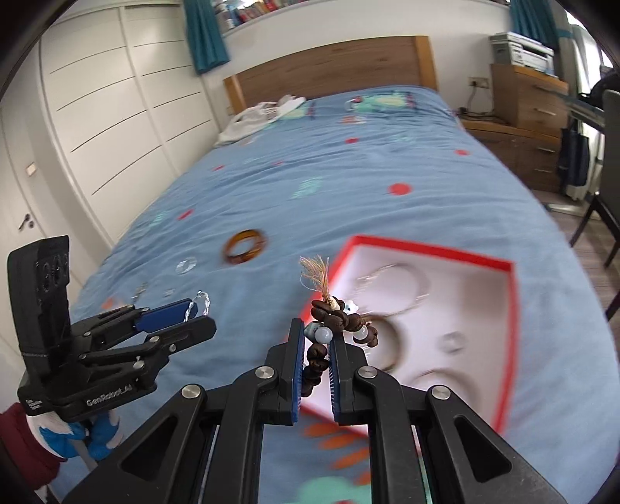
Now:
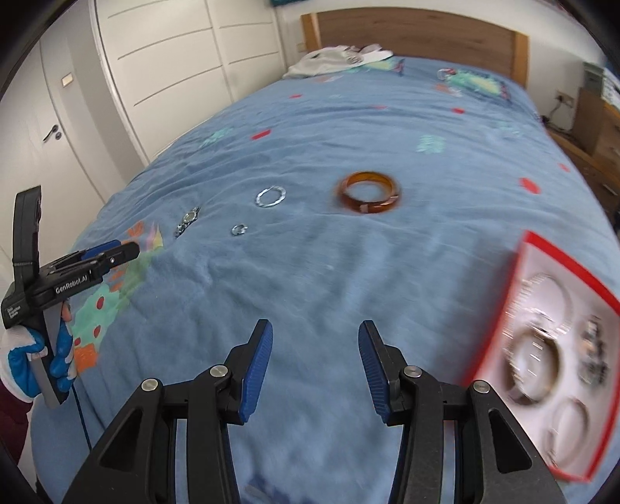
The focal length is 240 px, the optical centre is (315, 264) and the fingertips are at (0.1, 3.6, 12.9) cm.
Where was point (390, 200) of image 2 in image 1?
[254, 249]
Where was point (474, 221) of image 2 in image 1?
[322, 244]
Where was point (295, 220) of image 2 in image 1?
[198, 278]
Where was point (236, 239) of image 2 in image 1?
[166, 299]
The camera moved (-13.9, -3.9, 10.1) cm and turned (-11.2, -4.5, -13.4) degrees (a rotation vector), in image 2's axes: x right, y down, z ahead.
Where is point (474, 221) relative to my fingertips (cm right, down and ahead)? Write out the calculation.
Match in image 1: (322, 244)
Lens distortion: too large to triangulate
Depth ~ 23.8 cm
Right of the camera ~ 19.0 cm
Down from the camera ~ -5.1 cm
From the fingertips = (right, down, depth) - fingertips = (19.0, -5.1, 23.8) - (0.1, 3.6, 12.9) = (18.9, -8.7, 10.9) cm
Between the fingers? no
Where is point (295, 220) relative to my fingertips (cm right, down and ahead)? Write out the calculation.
Match in image 1: (198, 278)
Lens distortion: too large to triangulate
Depth ~ 27.7 cm
Right of the camera = (x - centre x) * depth / focal length = (295 - 315) * 27.7 / 240 = -2.3 cm
Down from the camera = (y - centre y) * depth / focal length = (220 - 264) * 27.7 / 240 = -5.1 cm
From the fingertips = (right, down, depth) - fingertips = (-2.3, -5.1, 27.7) - (0.1, 3.6, 12.9) = (-2.4, -8.7, 14.8) cm
Between the fingers? no
